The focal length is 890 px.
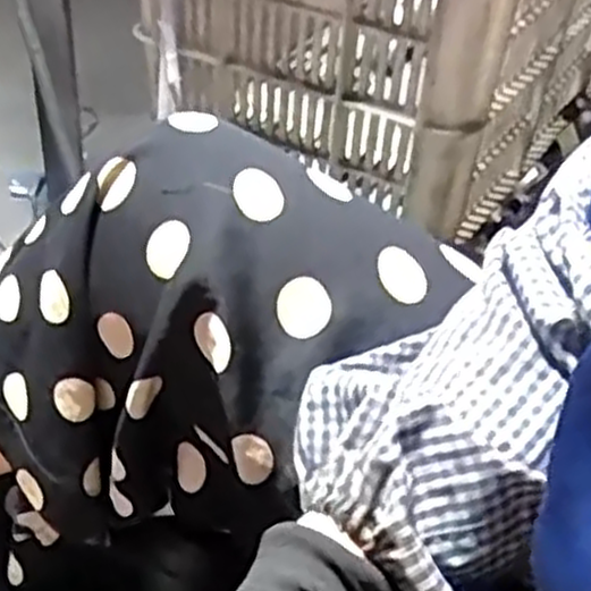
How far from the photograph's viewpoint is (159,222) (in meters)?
0.408

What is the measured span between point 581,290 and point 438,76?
335 mm

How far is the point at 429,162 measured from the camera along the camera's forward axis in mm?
680

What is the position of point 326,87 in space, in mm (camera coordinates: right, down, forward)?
(20, -153, 689)

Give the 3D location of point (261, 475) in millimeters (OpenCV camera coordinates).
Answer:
(-17, 86, 419)

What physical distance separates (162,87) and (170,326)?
385 mm

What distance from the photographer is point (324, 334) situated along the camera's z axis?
0.400 meters

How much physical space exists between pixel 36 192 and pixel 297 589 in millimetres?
1134

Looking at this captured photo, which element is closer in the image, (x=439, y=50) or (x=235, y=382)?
(x=235, y=382)

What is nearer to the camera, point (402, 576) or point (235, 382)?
point (402, 576)

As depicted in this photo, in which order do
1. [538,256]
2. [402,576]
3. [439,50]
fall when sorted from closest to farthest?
[402,576] → [538,256] → [439,50]

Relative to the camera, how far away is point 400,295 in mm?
412

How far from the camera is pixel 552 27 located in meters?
0.722

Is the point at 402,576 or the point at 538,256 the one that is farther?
the point at 538,256

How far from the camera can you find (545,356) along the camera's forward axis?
351 mm

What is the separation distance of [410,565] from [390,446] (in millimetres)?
41

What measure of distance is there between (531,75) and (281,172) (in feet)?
1.214

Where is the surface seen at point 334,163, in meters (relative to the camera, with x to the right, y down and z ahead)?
(0.028, -0.101, 0.717)

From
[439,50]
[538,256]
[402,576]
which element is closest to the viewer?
[402,576]

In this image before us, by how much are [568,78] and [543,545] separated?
2.196ft

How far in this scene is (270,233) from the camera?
407 millimetres

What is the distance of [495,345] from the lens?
35.9 cm

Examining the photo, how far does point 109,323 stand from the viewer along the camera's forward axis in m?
0.430
